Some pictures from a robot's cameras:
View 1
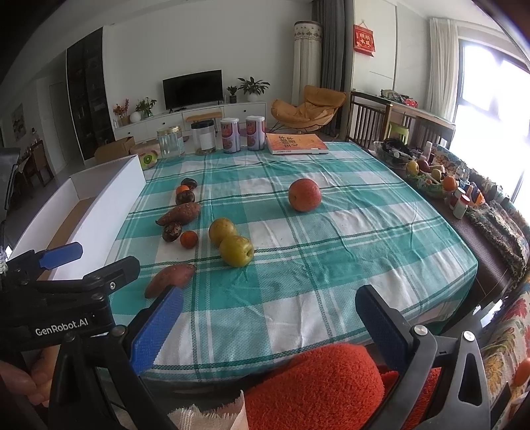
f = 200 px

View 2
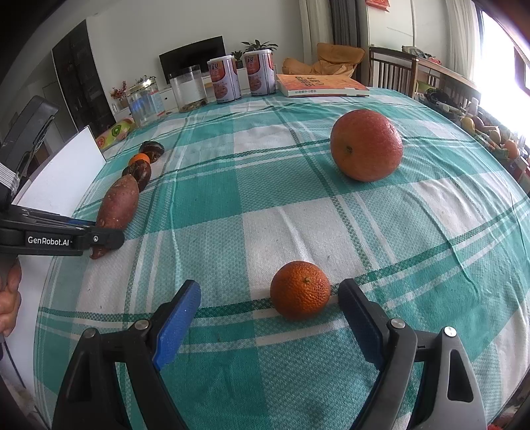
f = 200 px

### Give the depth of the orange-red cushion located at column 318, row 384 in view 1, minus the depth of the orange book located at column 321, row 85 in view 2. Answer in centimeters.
-22.2 centimetres.

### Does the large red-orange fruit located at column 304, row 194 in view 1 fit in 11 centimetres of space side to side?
Yes.

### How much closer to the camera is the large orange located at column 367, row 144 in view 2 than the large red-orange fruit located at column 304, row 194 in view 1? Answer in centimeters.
24.9 centimetres.

